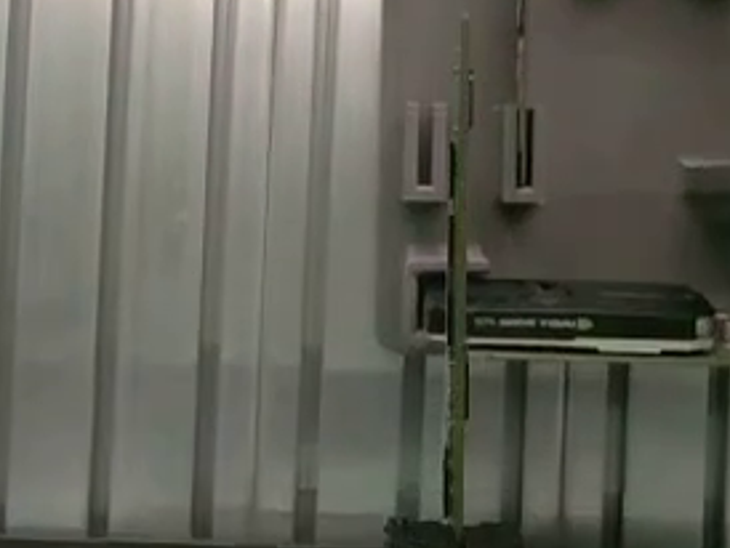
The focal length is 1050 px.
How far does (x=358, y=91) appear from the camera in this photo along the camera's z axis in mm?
401

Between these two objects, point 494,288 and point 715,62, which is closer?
point 494,288

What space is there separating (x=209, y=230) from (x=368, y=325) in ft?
0.235

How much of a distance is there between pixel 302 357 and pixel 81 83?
0.445 ft

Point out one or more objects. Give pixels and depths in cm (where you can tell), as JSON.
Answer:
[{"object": "ram", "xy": [462, 235]}, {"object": "grey parts holder", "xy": [616, 208], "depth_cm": 39.8}]

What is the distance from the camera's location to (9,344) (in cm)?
41.0

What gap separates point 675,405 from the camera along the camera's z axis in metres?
0.412

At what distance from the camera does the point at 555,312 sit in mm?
330

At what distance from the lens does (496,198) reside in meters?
0.396

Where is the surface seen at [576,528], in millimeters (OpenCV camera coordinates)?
(82, 98, 415)

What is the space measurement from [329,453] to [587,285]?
0.122 meters

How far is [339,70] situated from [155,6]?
0.075 meters

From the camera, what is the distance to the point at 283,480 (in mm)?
414

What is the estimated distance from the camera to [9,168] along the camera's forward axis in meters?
0.406

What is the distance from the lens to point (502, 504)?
0.414 m

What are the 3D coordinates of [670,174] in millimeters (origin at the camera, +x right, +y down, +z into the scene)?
(117, -38, 397)

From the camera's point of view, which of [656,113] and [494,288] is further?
[656,113]
